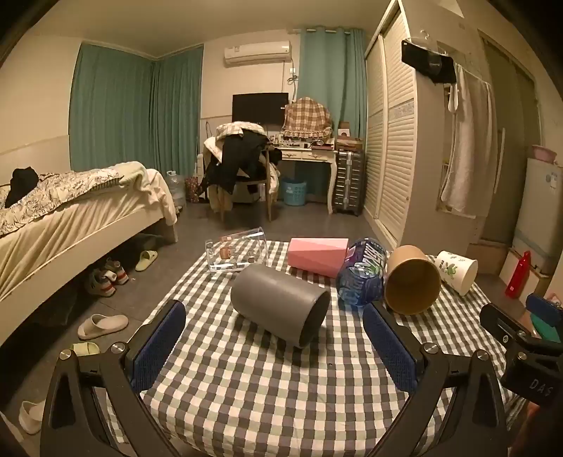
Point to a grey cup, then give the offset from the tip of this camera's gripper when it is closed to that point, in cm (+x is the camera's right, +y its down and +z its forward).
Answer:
(279, 304), offset (0.6, 2.8, 7.8)

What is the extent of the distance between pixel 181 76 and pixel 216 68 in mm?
622

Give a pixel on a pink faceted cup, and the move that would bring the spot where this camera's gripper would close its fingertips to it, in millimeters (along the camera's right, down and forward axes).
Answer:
[316, 254], offset (68, -13, 206)

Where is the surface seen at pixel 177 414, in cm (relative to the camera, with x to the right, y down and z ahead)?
(-8.7, 15.7, 13.4)

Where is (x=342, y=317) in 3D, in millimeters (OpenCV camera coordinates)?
(92, 102, 264)

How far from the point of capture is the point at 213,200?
202.4 centimetres

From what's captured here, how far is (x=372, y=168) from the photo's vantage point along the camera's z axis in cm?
205.5

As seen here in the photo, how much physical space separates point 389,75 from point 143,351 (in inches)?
85.99

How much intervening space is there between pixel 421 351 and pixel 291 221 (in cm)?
205.9

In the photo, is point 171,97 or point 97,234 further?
point 171,97

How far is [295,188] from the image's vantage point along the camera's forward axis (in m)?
2.482

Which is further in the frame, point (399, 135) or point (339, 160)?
point (339, 160)

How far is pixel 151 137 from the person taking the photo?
9.237 feet

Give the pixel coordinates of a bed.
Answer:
(70, 218)

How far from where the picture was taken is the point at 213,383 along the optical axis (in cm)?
17.3

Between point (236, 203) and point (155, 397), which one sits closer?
point (155, 397)

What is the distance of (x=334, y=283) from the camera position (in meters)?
0.334

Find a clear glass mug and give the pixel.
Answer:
(239, 254)

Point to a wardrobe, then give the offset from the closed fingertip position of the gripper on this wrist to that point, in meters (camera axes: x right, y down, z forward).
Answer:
[393,140], offset (0.984, -0.858, 1.308)

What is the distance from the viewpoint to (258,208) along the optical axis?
95.60 inches

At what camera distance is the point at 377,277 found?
25.0 centimetres

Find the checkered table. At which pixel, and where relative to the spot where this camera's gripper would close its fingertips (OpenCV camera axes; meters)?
[281, 386], offset (0.008, 0.104, 0.041)

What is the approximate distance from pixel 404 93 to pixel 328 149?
108.5 cm
